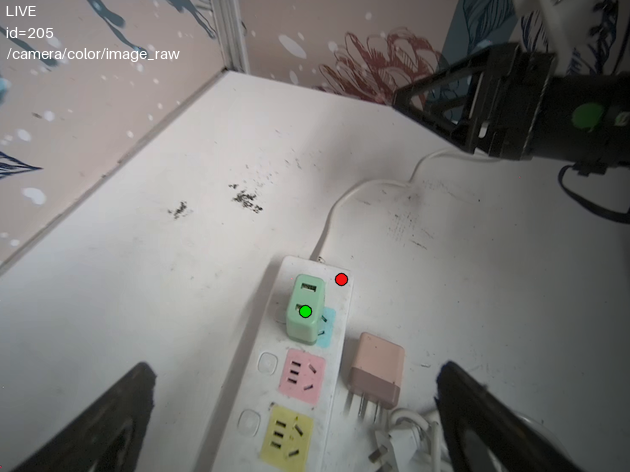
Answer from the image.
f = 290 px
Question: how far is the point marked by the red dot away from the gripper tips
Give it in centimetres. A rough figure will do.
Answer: 21

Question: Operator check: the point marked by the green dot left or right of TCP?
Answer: right

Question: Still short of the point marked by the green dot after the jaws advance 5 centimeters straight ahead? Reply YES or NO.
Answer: YES

